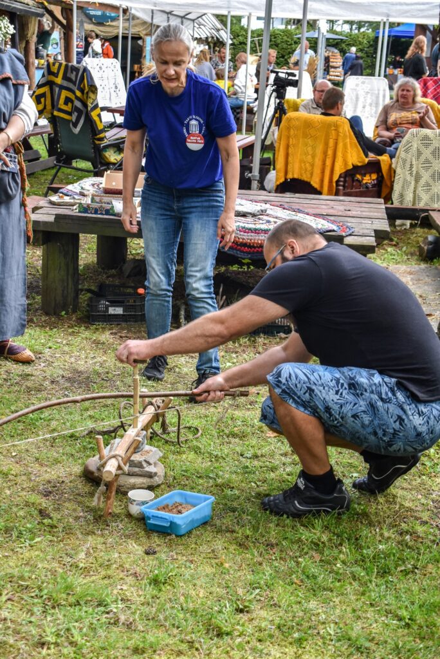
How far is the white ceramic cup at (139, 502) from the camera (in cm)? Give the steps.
Edges: (141, 489), (141, 518)
Real span ≈ 11.0 cm
Span in the image = 518 - 489 = 29 px
Focal length ≈ 790 px
Distance = focal length × real span / span in the image = 790 × 11.0 / 29 = 299.7 cm
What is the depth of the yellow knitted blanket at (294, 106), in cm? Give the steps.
Edges: (284, 101), (304, 101)
Real span ≈ 25.3 cm
Span in the image = 304 - 284 = 20 px
Distance = focal length × real span / span in the image = 790 × 25.3 / 20 = 999.4 cm
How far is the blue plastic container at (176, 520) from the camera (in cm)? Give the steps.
Edges: (142, 507), (210, 518)
Real span ≈ 25.1 cm
Span in the image = √((210 - 142)² + (518 - 507)²) = 69 px
Distance = focal length × real span / span in the image = 790 × 25.1 / 69 = 287.4 cm
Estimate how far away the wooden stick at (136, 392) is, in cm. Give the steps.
Edges: (136, 364), (136, 427)
Real span ≈ 24.0 cm
Span in the image = 427 - 364 = 63 px
Distance = focal length × real span / span in the image = 790 × 24.0 / 63 = 301.0 cm
